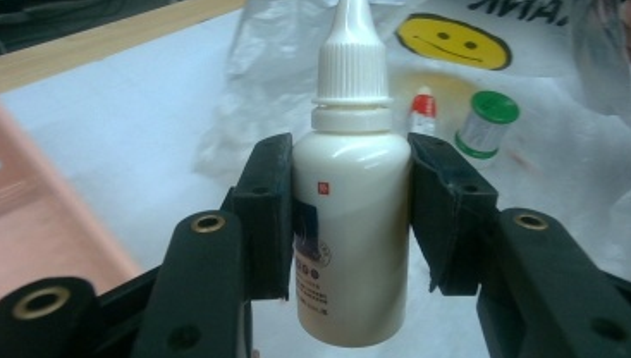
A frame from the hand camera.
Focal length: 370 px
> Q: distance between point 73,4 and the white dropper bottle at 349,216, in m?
about 2.022 m
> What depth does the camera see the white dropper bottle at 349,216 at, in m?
about 0.080 m
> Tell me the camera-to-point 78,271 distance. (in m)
about 0.231 m
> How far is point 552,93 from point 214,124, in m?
about 0.367 m
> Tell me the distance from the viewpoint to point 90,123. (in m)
about 0.322 m
